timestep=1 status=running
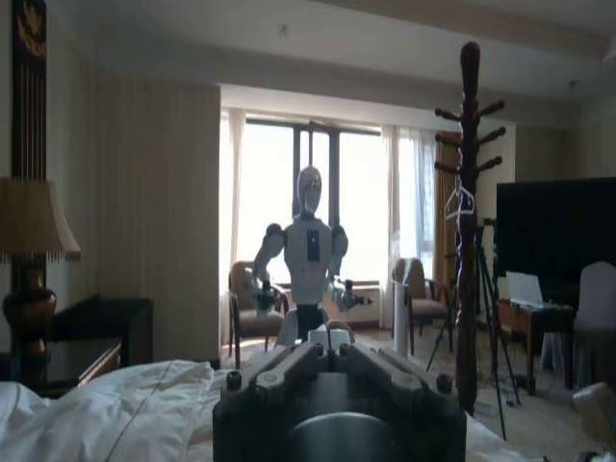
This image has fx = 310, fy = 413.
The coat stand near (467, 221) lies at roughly 4.9 feet from the camera.
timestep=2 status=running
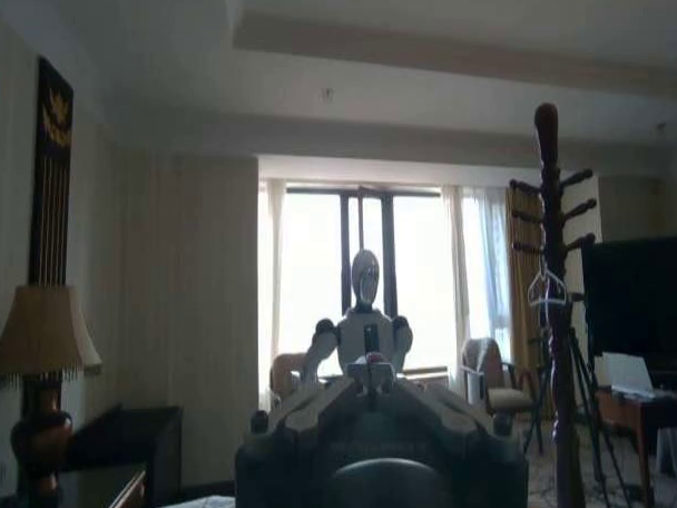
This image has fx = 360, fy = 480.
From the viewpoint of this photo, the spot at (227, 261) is 11.0 feet away.
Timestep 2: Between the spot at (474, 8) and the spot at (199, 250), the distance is 8.7 feet.
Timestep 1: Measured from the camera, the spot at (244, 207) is 14.5 feet away.
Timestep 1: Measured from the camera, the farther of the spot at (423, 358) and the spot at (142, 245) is the spot at (423, 358).
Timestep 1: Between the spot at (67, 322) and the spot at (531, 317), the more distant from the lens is the spot at (531, 317).
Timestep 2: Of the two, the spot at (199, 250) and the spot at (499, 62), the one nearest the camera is the spot at (499, 62).
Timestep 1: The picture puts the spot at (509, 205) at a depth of 13.5 feet.
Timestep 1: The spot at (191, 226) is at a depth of 10.7 feet.
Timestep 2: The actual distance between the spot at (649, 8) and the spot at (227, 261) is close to 11.5 feet.
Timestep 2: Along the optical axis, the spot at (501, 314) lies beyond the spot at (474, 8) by 8.3 feet.
